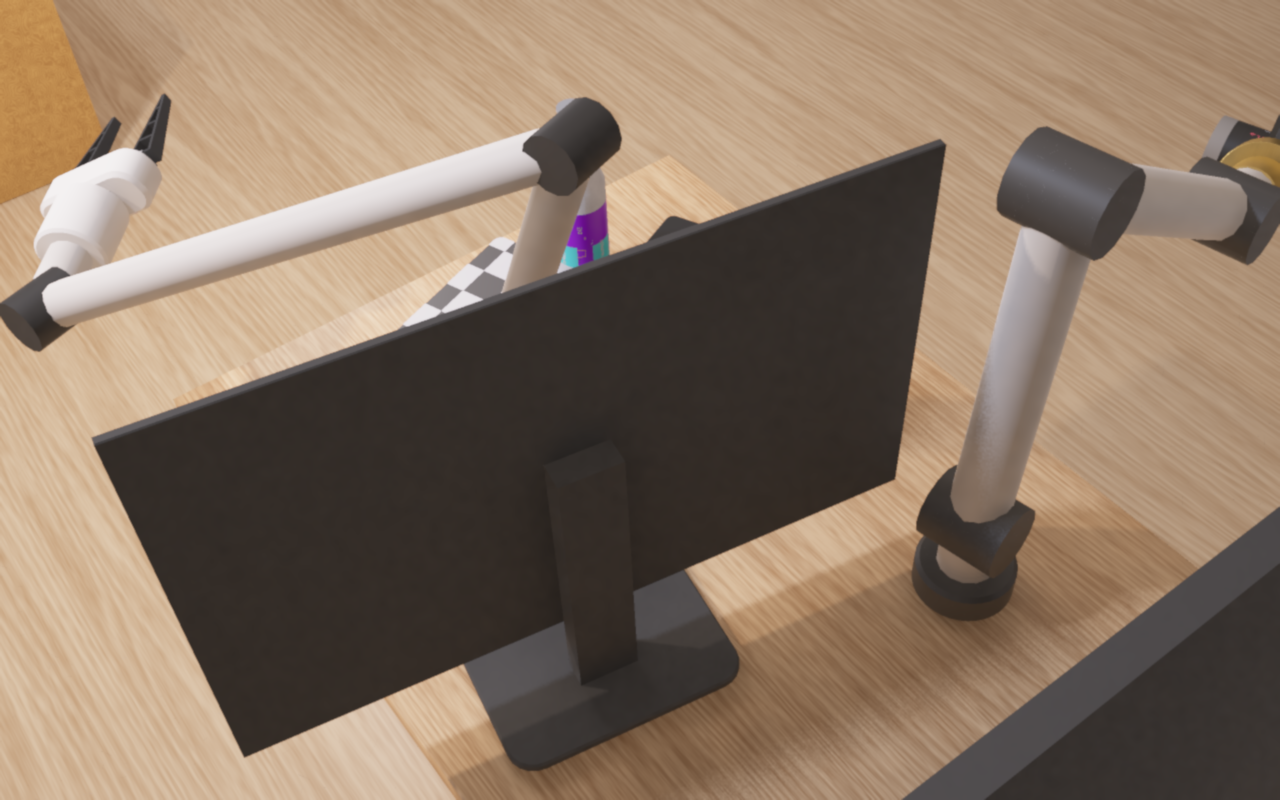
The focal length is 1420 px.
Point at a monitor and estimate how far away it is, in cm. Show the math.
Position in the image: (540, 472)
Endpoints: (191, 647), (907, 395)
Size in pixels = √((907 - 191)² + (647 - 395)²) = 759 px
Actual size ≈ 60.9 cm
Distance = focal length × actual size / size in pixels = 1420 × 60.9 / 759 = 113.9 cm
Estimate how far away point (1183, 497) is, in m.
2.226
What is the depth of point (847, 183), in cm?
99.8
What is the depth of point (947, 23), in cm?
315.5
